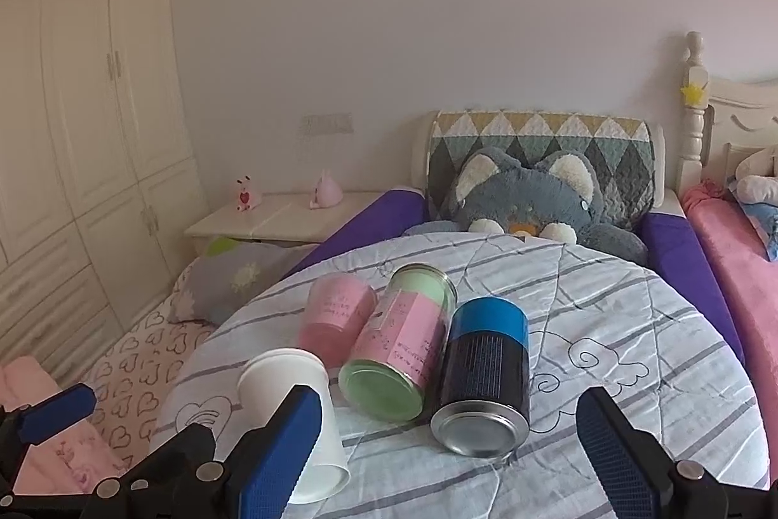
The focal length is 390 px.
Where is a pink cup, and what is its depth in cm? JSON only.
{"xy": [339, 305], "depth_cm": 33.1}
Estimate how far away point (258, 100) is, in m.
1.417
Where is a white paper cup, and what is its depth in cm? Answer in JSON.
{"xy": [268, 377], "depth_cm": 24.0}
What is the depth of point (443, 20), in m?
1.046
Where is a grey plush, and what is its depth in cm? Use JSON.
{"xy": [509, 194], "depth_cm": 94.7}
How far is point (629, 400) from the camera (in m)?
0.275
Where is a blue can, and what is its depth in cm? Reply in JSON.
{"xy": [480, 417], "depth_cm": 22.3}
